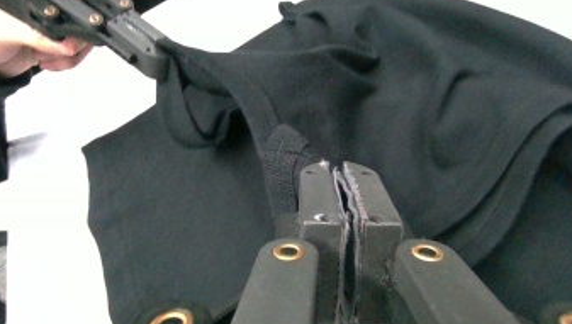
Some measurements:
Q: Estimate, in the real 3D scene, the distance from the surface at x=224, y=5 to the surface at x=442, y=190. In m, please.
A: They're about 0.353 meters apart.
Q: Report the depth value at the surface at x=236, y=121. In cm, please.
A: Somewhere near 28.1 centimeters.
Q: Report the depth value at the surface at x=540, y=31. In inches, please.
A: The camera is 8.6 inches from the surface at x=540, y=31.
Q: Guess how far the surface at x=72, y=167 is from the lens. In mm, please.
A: I'd estimate 335 millimeters.
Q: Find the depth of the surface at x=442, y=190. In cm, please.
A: Its depth is about 19.0 centimeters.
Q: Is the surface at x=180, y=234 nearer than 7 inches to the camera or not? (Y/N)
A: N.
